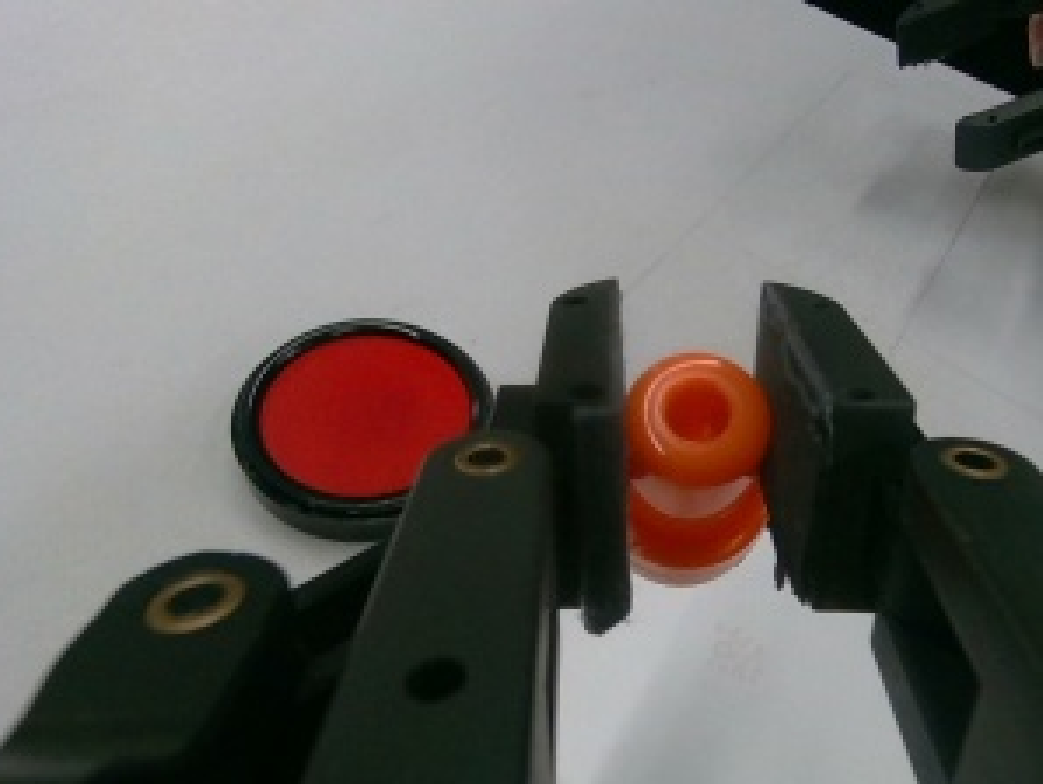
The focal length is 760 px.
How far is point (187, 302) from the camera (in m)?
0.231
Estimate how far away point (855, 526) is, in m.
0.086
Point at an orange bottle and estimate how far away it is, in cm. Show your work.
Location: (694, 400)
Edges: (698, 355), (698, 582)
Size in pixels = 582 - 355 = 227 px
Physical size ~ 3.3 cm
Depth = focal length * physical size / size in pixels = 760 * 3.3 / 227 = 11.0 cm
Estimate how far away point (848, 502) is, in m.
0.085
